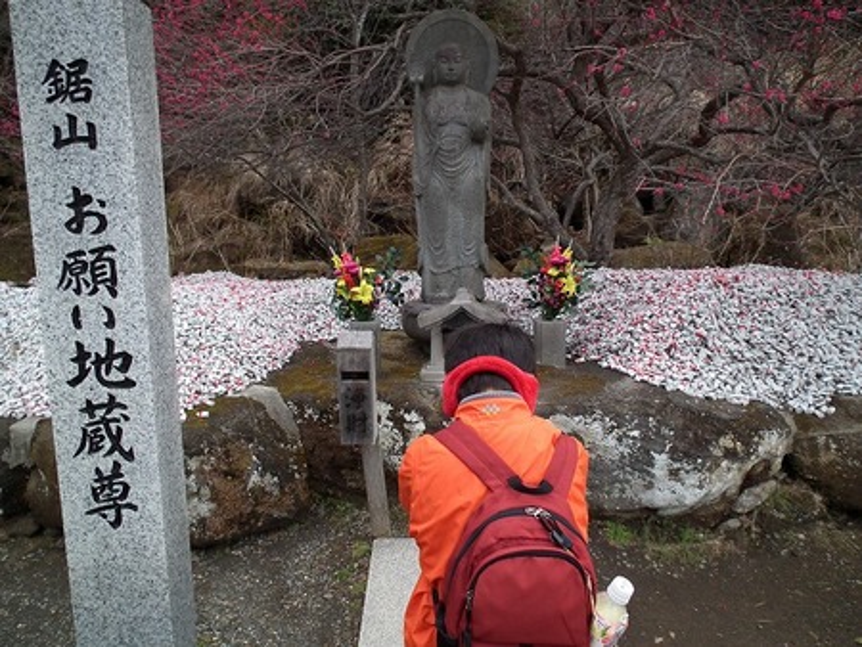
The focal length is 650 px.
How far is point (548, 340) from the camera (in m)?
4.613
